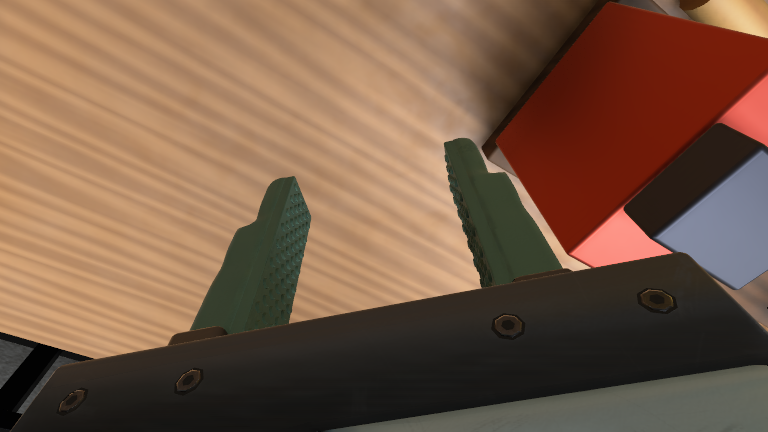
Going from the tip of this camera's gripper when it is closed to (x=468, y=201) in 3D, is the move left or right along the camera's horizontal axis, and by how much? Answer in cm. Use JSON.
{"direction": "right", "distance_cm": 2.7}

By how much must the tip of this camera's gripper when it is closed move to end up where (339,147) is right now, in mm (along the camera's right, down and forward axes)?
(-27, -34, 126)

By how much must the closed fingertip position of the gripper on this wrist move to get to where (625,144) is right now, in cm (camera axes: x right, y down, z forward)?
(10.0, -1.5, 0.8)

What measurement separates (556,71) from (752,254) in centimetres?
13.4

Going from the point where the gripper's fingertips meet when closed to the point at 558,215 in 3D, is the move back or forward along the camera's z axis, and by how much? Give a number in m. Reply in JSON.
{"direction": "forward", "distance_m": 0.024}

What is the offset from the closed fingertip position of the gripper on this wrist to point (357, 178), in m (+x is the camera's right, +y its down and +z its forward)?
(-0.016, -0.014, 0.140)

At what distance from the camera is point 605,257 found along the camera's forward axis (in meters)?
0.163

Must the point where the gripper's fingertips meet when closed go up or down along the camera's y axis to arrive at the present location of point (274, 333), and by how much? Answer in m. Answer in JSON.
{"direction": "down", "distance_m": 0.033}

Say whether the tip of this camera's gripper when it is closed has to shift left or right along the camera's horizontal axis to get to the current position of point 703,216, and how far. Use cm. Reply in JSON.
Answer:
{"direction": "right", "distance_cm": 10.6}

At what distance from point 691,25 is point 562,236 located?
95 mm

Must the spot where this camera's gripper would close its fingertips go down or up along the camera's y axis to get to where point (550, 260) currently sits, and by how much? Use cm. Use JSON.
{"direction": "down", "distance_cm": 2.2}

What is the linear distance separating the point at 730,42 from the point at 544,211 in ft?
0.286

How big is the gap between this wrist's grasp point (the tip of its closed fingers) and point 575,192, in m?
0.089

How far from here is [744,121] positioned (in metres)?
0.132

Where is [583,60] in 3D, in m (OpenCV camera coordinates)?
(0.104, -0.081, 0.209)

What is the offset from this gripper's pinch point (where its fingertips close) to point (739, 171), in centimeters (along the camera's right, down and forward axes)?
(11.0, 0.0, -3.3)

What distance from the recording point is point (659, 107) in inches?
6.02

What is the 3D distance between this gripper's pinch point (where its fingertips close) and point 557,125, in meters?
0.111

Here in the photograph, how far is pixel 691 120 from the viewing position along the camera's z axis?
5.45 inches

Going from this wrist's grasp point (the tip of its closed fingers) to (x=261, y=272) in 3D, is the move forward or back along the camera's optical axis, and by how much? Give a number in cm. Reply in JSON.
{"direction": "back", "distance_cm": 4.7}
